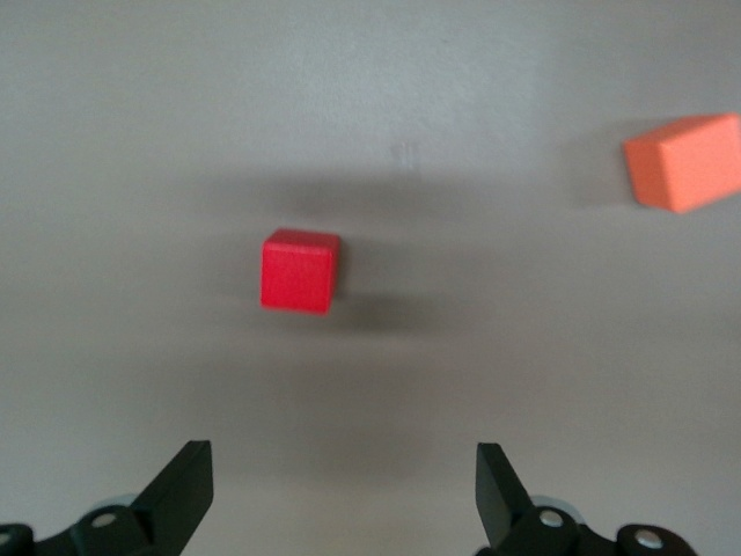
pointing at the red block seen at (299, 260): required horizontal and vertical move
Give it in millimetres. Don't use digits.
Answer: left: forty-two millimetres, then up: sixty-five millimetres
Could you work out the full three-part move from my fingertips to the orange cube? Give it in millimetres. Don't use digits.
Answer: right: two hundred ten millimetres, then up: one hundred twenty-nine millimetres, then forward: one hundred thirty-six millimetres
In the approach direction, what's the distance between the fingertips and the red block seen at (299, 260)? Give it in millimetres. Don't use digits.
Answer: one hundred fifty-six millimetres
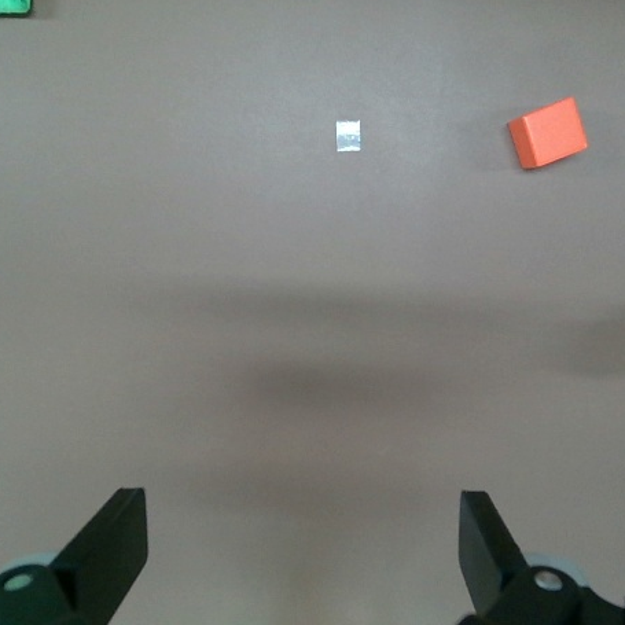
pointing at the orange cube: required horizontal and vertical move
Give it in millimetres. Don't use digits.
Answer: right: two hundred five millimetres, then up: one hundred eighty-eight millimetres
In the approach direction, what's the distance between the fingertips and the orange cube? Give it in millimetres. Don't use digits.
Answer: three hundred forty-five millimetres
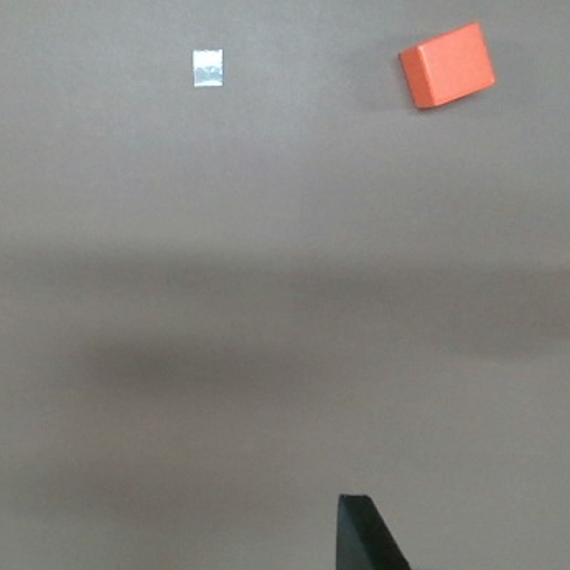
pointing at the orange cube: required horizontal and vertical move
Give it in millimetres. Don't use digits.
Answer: right: two hundred seven millimetres, then up: one hundred eighty-eight millimetres
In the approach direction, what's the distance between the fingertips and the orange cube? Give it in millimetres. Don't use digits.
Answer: three hundred forty-five millimetres
